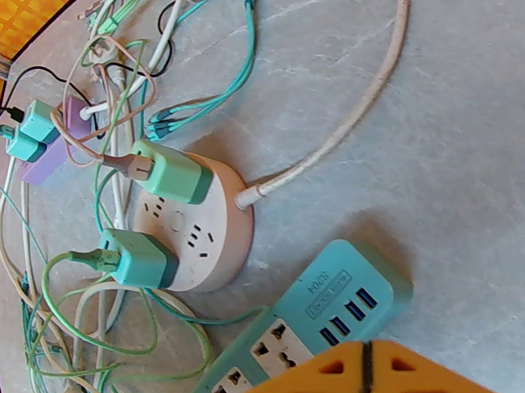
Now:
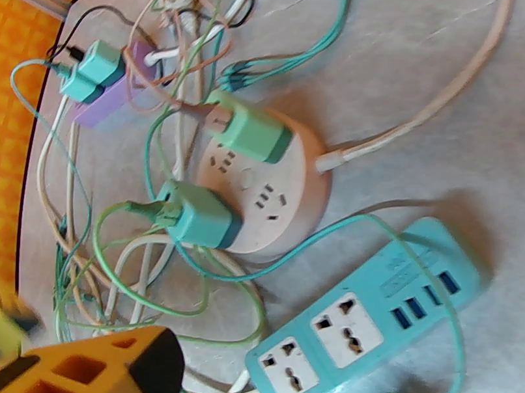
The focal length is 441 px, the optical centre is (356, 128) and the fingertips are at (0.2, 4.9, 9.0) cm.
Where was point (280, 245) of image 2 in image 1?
[214, 280]
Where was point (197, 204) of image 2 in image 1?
[133, 249]
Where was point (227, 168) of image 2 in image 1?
[159, 213]
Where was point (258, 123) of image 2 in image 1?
[178, 168]
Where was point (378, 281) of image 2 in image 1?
[303, 305]
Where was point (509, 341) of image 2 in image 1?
[440, 349]
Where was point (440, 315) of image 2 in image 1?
[364, 330]
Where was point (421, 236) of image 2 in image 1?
[333, 258]
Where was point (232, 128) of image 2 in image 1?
[154, 175]
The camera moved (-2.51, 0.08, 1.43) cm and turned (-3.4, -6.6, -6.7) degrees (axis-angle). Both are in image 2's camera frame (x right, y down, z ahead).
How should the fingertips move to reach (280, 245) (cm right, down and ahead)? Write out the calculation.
Match in image 1: (214, 280)
Lens distortion: too large to triangulate
Estimated depth ≈ 26.8 cm
Right of the camera ≈ -4.8 cm
Down from the camera ≈ 7.4 cm
Offset = (right, down, depth) − fingertips = (-4.8, 7.4, 26.8) − (0.2, 4.9, 9.0) = (-5.0, 2.5, 17.8) cm
Between the fingers? no
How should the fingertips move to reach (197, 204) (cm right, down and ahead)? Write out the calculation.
Match in image 1: (133, 249)
Lens distortion: too large to triangulate
Estimated depth ≈ 25.0 cm
Right of the camera ≈ -9.6 cm
Down from the camera ≈ 4.6 cm
Offset = (right, down, depth) − fingertips = (-9.6, 4.6, 25.0) − (0.2, 4.9, 9.0) = (-9.8, -0.3, 16.0) cm
Between the fingers? no
